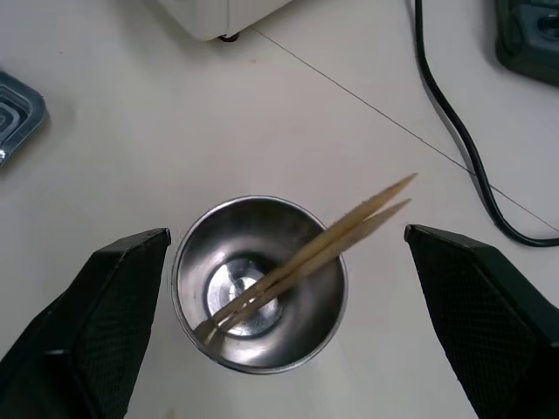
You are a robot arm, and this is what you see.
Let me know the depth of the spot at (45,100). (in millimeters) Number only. 216
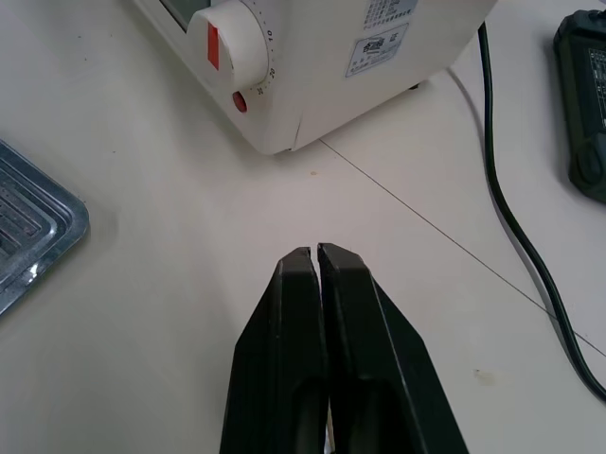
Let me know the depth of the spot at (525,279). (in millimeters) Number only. 241
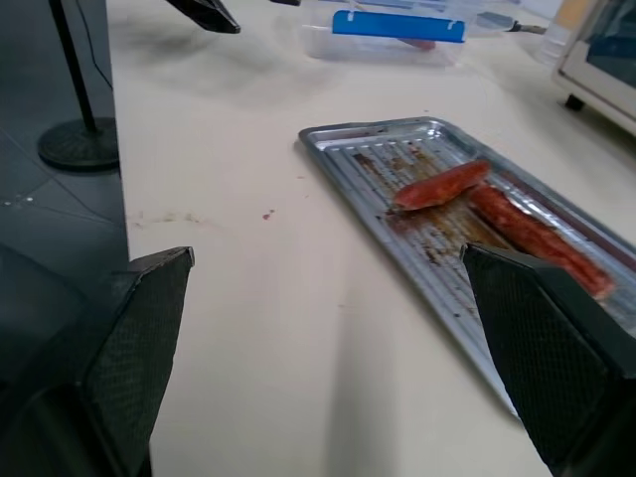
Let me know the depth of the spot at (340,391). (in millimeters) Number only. 159
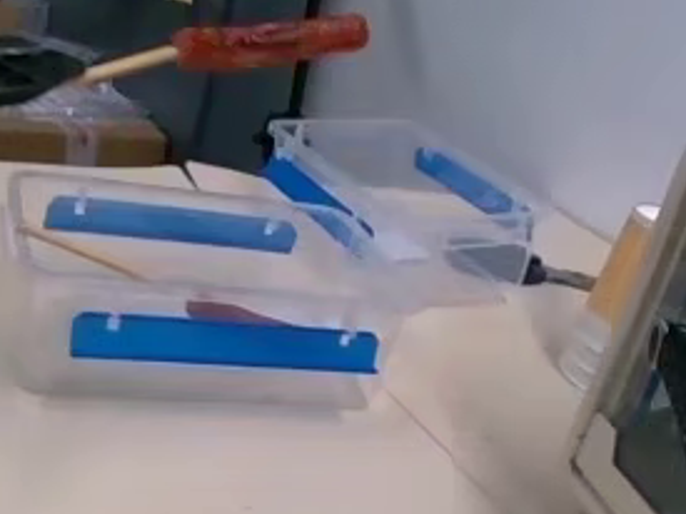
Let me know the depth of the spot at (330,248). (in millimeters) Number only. 612
